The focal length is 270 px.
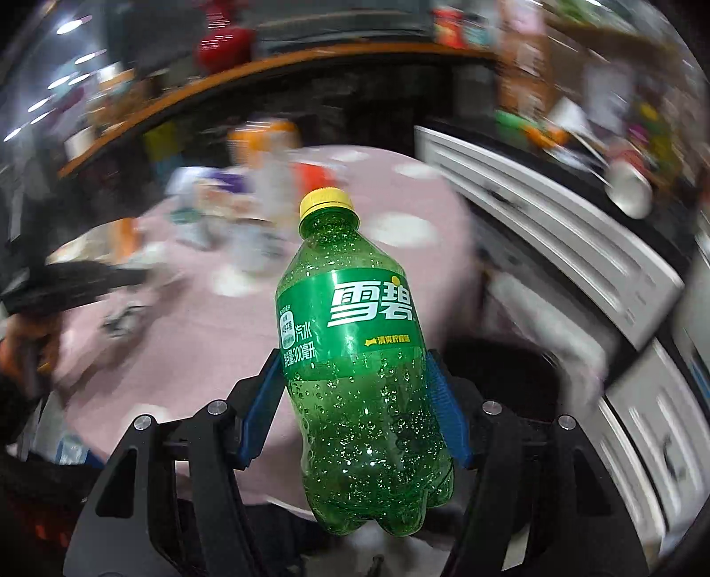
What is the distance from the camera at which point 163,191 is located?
1.016m

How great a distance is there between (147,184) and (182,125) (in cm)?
48.3

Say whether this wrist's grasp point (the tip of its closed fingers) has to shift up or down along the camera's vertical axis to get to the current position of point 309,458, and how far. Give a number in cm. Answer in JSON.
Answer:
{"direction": "down", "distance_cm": 3.6}

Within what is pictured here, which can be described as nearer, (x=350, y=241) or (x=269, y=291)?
(x=350, y=241)

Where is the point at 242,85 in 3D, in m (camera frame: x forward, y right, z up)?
(0.550, -0.313, 0.554)

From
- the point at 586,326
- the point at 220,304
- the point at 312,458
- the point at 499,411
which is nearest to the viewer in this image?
the point at 499,411

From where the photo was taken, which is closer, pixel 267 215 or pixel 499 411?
pixel 499 411

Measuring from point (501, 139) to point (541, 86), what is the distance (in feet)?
0.932

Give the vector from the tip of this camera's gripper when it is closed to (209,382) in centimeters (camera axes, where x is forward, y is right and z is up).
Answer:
(5.6, -11.8, -4.0)

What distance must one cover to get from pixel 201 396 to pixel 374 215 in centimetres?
27.9

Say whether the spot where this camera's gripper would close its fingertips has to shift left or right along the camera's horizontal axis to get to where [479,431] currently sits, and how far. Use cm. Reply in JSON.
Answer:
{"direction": "right", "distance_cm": 3.7}

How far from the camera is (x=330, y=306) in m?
0.110

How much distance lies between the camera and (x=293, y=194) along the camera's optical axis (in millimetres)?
280

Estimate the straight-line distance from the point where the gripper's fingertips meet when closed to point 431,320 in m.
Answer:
0.100

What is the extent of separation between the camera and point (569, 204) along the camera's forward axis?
13.38 inches

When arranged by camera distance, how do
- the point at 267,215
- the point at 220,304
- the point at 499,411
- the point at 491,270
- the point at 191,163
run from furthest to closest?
the point at 191,163 > the point at 491,270 > the point at 267,215 > the point at 220,304 > the point at 499,411

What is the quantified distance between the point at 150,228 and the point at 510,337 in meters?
0.727

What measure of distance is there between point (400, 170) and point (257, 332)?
1.218 ft

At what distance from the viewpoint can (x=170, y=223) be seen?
45.8 centimetres

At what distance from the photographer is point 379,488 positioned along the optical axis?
0.082 metres

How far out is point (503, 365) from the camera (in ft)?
1.278

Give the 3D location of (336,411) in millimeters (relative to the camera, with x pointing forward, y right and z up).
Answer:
(98, -8, -48)

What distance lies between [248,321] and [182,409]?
10.1 centimetres

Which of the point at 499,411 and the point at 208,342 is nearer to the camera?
the point at 499,411

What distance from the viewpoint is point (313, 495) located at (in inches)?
3.50

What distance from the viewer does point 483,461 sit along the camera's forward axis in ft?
0.185

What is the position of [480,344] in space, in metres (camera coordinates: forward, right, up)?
(0.382, 0.190, -0.088)
